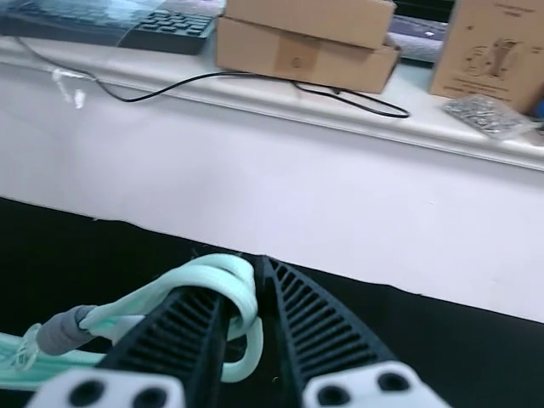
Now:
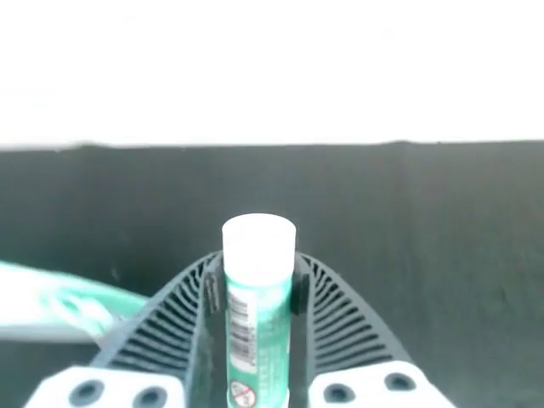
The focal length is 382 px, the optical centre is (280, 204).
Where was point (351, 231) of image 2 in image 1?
hidden
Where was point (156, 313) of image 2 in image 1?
on the gripper
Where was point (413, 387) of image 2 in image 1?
on the gripper
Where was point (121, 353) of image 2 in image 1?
on the gripper
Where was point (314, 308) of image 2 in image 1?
on the gripper
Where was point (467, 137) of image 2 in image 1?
[443, 294]
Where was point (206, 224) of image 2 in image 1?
hidden
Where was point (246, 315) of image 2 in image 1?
out of view
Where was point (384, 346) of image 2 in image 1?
on the gripper
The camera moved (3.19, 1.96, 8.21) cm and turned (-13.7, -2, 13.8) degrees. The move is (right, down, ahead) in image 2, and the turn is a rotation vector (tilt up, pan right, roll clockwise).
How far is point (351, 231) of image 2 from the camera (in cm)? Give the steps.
Same point in image 1: hidden, so can't triangulate
Depth by eye: about 41.9 cm
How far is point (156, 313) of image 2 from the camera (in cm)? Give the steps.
Same point in image 1: it moves with the camera, so can't triangulate
Depth by eye: about 10.2 cm
